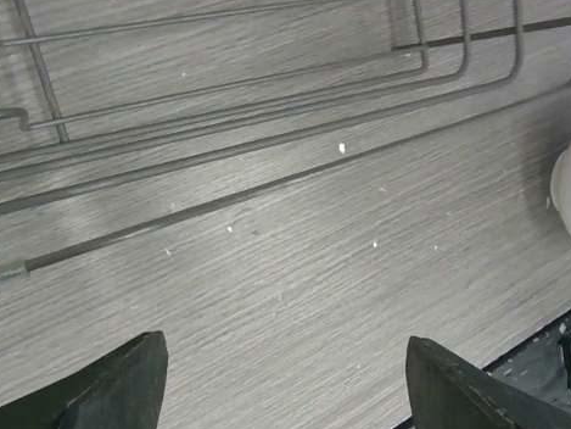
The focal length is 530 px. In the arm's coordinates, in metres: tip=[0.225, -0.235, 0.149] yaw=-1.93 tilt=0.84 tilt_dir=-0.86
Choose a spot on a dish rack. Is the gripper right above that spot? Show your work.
Dish rack: at (184, 127)
Spot straight below the gripper: (160, 279)
Gap right in the picture: about 0.012 m
Gap up in the picture: about 0.075 m
Picture right, in the arm's axes = (cos(yaw), sin(yaw)) = (cos(-1.93), sin(-1.93)) = (-0.352, -0.936)
Picture up, in the arm's axes = (-sin(yaw), cos(yaw)) = (0.936, -0.352)
Move = gap right * picture right + gap up * picture up = 0.012 * (-0.352, -0.936) + 0.075 * (0.936, -0.352) = (0.066, -0.038) m
Target = tip + move = (0.225, -0.235) + (0.066, -0.038) = (0.291, -0.273) m
Distance to move = sqrt(0.066^2 + (-0.038)^2) = 0.076 m
Lined up (within 0.02 m)? 0.076 >= 0.02, so no
